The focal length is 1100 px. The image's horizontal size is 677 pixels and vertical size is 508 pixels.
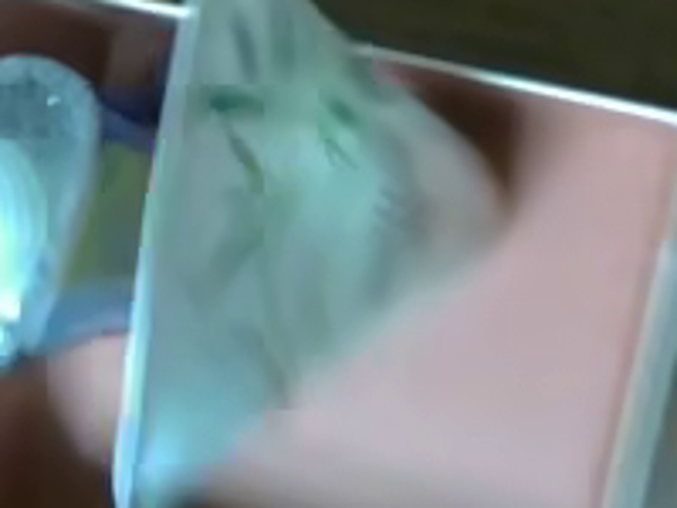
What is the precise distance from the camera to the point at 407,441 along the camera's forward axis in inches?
13.67

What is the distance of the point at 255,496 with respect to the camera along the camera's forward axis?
1.183ft

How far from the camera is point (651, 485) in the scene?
1.083 feet

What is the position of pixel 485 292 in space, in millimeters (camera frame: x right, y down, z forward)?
(45, 12, 338)

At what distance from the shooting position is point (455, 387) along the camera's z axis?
13.49 inches

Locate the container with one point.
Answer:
(648,441)

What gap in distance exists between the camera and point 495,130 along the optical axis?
335 millimetres

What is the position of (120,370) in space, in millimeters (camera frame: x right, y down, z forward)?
(-73, 39, 371)

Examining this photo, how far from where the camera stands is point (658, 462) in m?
0.330

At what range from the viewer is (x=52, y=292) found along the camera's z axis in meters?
0.270

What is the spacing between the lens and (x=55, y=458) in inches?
14.83
